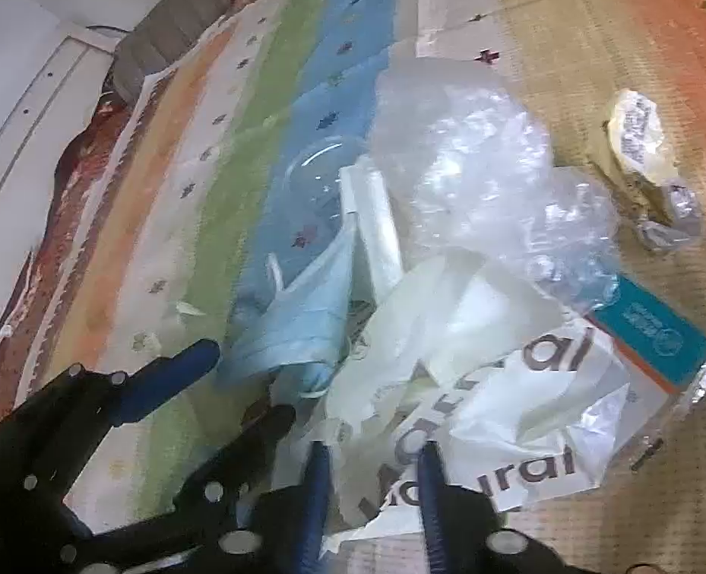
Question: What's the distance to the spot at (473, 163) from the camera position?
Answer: Close to 132 mm.

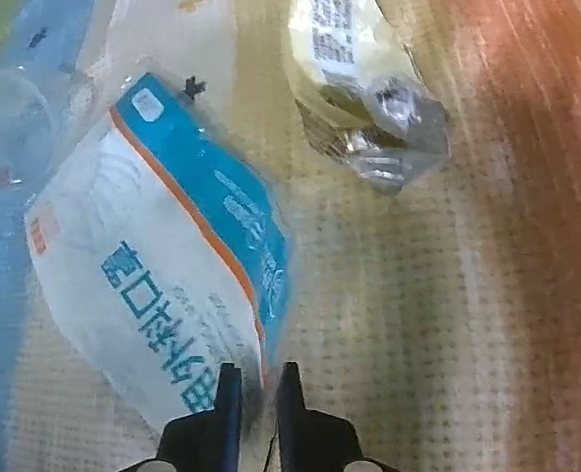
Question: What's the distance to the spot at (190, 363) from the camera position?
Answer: Close to 151 mm.

